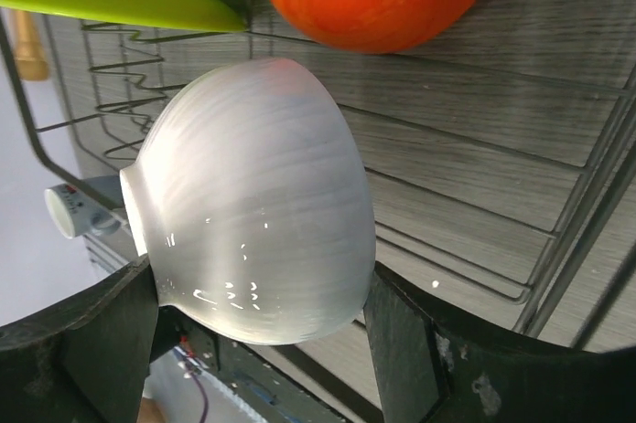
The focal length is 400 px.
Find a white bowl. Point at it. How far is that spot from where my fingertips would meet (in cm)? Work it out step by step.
Where the fingertips would meet: at (261, 265), depth ≈ 14.9 cm
White bowl: at (254, 192), depth ≈ 11.3 cm
Forward = object depth − fingertip depth = 11.3 − 14.9 = -3.6 cm
Right of the fingertips ≈ -0.1 cm
Down from the fingertips ≈ -2.5 cm
Straight-line distance = √(forward² + right² + down²) = √((-3.6)² + (-0.1)² + (-2.5)²) = 4.4 cm
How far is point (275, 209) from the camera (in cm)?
11.3
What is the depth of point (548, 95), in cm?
16.9
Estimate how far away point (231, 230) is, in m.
0.116
